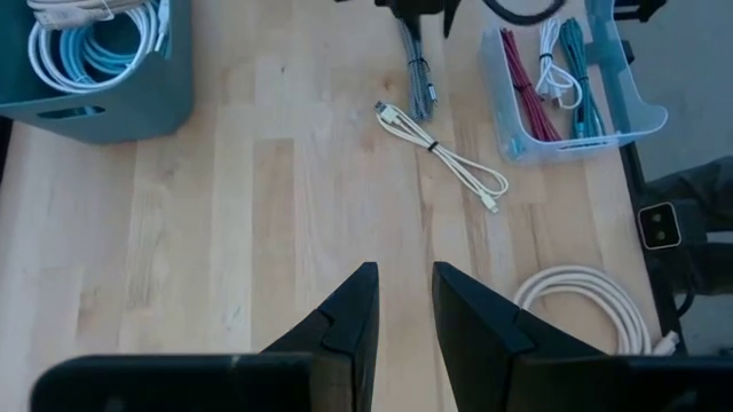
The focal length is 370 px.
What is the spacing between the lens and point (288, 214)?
1.360 ft

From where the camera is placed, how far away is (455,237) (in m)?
0.402

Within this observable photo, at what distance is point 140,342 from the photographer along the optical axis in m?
0.385

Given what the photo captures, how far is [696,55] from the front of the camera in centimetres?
133.8

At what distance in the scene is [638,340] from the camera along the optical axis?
367mm

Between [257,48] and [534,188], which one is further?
[257,48]

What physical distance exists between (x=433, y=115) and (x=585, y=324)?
27.9 cm

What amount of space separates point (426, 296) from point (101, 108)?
0.376 metres

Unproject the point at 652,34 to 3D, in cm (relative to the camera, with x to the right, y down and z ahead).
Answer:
(105.4, -65.5, 136.8)

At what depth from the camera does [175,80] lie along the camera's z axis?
0.398 m

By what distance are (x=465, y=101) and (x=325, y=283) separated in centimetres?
26.8

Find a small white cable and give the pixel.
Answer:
(444,156)

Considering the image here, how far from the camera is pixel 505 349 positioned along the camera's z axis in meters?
0.061

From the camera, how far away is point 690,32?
1365mm

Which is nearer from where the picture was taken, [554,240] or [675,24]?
[554,240]

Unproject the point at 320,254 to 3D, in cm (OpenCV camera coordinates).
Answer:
(-5.4, 4.8, 40.2)

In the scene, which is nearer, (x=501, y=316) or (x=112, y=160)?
(x=501, y=316)

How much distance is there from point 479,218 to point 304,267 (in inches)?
7.80
